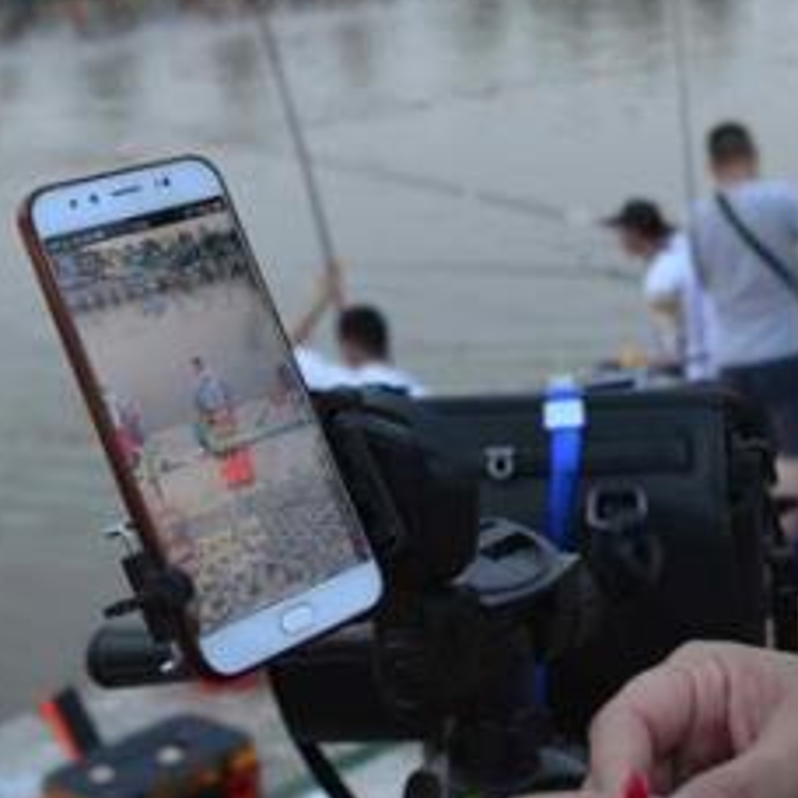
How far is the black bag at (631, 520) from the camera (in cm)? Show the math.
Edge pixels: (380, 564), (793, 564)
Real size ≈ 31.5 cm
Apparent size = 793 − 380 = 413 px
Focal length ≈ 2140 px
Distance from the camera = focal length × real size ÷ apparent size = 2140 × 31.5 ÷ 413 = 163.2 cm
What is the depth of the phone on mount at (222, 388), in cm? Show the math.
Edge pixels: (112, 169), (297, 648)
Real size ≈ 31.3 cm
Apparent size = √((297 − 112)² + (648 − 169)²) = 513 px
Distance from the camera = focal length × real size ÷ apparent size = 2140 × 31.3 ÷ 513 = 130.6 cm
